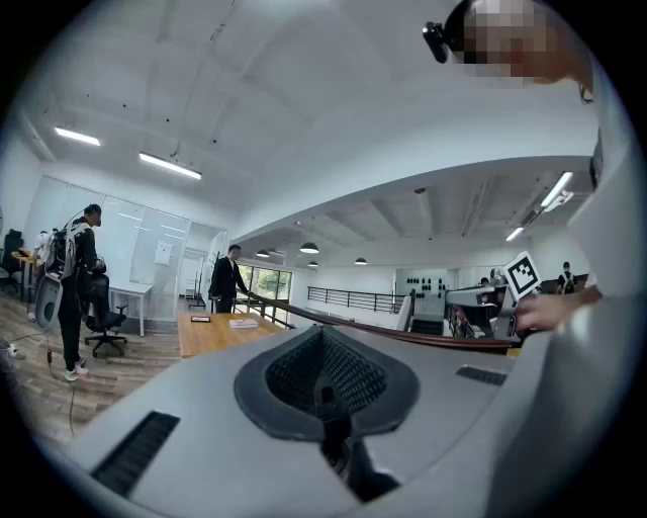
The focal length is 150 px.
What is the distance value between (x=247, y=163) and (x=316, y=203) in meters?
2.383

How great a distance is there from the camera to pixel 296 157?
223.9cm

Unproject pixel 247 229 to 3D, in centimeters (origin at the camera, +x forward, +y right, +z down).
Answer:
(298.2, -156.5, -57.0)

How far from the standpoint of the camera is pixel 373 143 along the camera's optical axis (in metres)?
1.310

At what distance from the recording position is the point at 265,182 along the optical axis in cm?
286.2

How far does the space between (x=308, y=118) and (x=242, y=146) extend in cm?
139.6

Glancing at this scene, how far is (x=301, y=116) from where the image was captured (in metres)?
1.871

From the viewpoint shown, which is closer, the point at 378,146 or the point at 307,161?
the point at 378,146

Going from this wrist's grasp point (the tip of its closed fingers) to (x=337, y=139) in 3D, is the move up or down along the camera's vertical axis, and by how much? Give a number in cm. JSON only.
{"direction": "up", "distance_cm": 157.8}

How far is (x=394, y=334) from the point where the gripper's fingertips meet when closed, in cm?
105.5

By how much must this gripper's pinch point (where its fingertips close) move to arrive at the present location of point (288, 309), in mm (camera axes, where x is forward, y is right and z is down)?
(1618, -402, 574)

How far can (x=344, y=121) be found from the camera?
5.420 ft

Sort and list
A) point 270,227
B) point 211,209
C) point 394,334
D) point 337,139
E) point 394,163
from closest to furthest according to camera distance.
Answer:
1. point 394,334
2. point 394,163
3. point 337,139
4. point 270,227
5. point 211,209

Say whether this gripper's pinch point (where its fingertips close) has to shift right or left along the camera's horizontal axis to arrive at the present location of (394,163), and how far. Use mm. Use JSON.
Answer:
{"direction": "right", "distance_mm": 626}

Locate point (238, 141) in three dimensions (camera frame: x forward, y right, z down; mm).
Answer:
(2216, -1554, -2142)

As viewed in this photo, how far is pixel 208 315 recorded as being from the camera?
1.479 metres

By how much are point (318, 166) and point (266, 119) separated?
4.436 ft

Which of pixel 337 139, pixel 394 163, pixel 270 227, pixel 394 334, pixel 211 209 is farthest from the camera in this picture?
pixel 211 209

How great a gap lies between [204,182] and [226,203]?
776 mm

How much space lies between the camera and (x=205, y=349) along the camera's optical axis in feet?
2.603

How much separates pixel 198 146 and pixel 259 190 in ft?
5.198

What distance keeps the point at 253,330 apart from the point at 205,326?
0.464 metres

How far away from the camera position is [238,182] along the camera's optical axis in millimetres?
3340

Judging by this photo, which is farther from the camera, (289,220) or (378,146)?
(289,220)

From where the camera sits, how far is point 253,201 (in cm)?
312.7

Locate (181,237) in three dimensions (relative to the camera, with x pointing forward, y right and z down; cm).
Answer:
(261.3, -305.9, -41.5)

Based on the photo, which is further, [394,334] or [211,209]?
[211,209]
